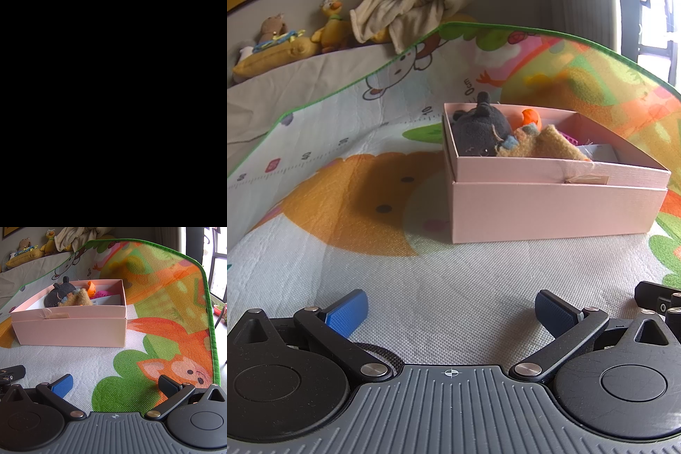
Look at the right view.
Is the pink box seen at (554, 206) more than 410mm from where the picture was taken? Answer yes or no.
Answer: no
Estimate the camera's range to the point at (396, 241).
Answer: 192mm
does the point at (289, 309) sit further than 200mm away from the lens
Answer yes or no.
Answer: no
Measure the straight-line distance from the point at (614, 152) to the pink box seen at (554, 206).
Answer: 138mm
